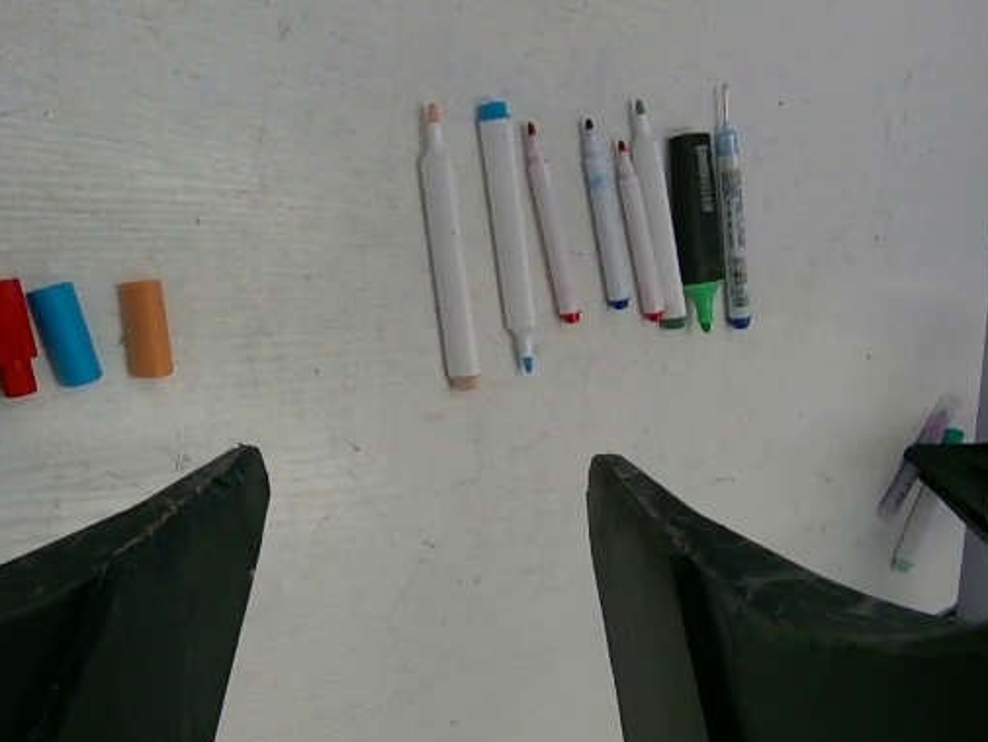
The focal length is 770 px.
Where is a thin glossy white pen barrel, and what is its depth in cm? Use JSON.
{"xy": [437, 169], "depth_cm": 29.5}
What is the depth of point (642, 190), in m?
0.362
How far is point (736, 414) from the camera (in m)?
0.437
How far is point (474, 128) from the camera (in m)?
0.311
